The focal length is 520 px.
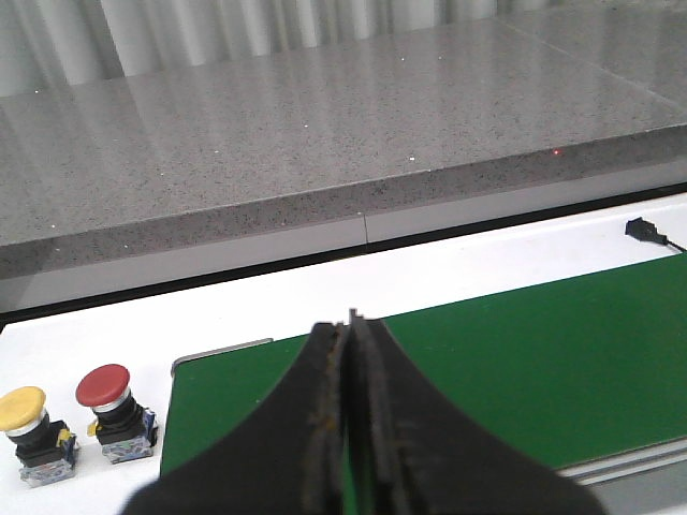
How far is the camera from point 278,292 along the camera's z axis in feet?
1.881

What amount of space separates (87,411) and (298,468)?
48.1 cm

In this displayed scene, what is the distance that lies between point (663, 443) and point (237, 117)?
649 mm

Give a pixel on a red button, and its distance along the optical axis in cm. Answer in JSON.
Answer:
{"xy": [112, 413], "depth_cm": 39.2}

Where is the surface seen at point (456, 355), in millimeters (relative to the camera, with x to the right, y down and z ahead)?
(80, 87, 375)

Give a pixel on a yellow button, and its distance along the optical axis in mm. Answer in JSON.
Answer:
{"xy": [33, 435], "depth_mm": 387}

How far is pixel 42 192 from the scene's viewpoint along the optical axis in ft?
2.089

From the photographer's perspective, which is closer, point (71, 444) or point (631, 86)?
point (71, 444)

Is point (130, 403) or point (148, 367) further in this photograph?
point (148, 367)

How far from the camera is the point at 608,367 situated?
0.348 metres

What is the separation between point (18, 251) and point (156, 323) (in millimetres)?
158

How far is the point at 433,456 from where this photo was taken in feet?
0.212

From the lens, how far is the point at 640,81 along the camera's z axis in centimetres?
68.9

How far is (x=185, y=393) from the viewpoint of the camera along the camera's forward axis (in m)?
0.381

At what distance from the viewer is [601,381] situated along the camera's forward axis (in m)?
0.340

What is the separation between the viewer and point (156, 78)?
1006mm

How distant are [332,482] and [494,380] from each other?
30.8cm

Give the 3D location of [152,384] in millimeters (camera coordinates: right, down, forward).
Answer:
(-176, 138, 486)

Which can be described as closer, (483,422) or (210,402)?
(483,422)
